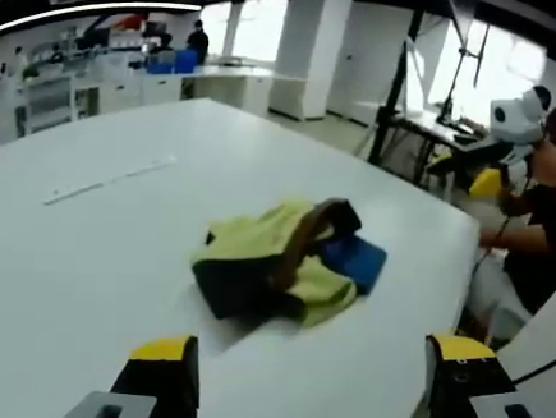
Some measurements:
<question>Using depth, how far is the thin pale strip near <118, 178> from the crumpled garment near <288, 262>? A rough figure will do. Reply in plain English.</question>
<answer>Between the thin pale strip near <118, 178> and the crumpled garment near <288, 262>, the distance is 387 millimeters.</answer>
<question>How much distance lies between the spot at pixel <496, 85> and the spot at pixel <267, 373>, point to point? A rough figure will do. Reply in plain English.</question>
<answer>Going straight from the spot at pixel <496, 85> to the spot at pixel <267, 373> covers 4748 millimeters.</answer>
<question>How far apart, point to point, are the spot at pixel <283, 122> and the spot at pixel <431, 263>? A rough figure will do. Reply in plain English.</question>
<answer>As the crow flies, the spot at pixel <283, 122> to the spot at pixel <431, 263> is 3931 millimeters.</answer>
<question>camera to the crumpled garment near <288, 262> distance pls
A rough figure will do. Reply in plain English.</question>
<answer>The crumpled garment near <288, 262> has a depth from the camera of 272 millimeters.</answer>
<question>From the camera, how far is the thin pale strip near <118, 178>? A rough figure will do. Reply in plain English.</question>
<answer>Seen from the camera, the thin pale strip near <118, 178> lies at a depth of 456 millimeters.</answer>
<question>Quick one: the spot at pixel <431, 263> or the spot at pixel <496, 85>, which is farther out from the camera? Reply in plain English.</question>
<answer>Out of the spot at pixel <496, 85> and the spot at pixel <431, 263>, the one further from the camera is the spot at pixel <496, 85>.</answer>
